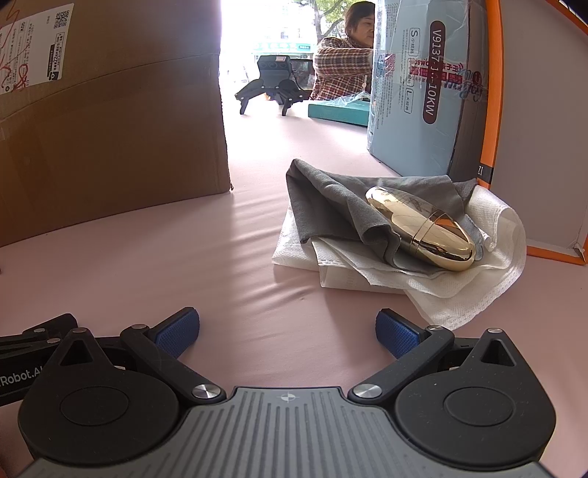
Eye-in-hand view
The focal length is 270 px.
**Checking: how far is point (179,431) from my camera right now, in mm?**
around 42 millimetres

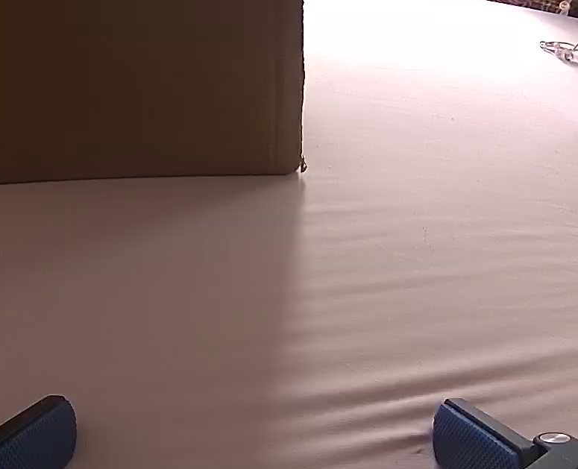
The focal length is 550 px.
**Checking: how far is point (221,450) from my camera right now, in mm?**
around 147 millimetres

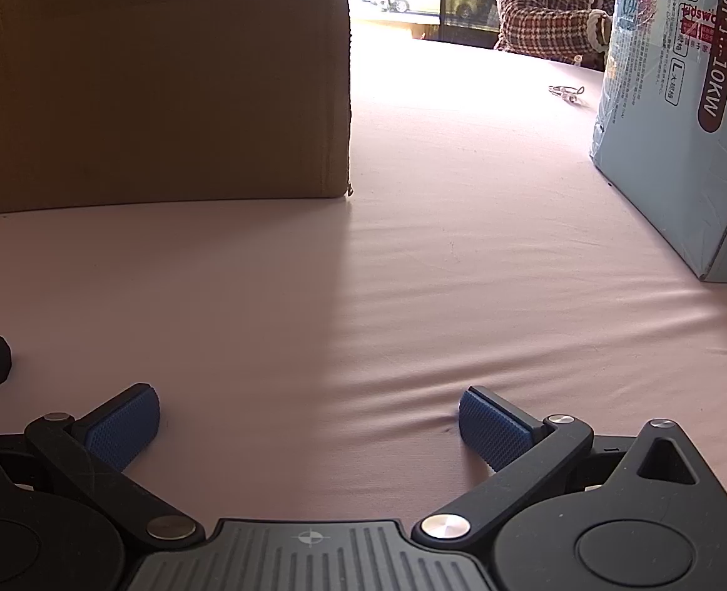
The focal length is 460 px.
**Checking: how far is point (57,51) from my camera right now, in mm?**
around 176 millimetres

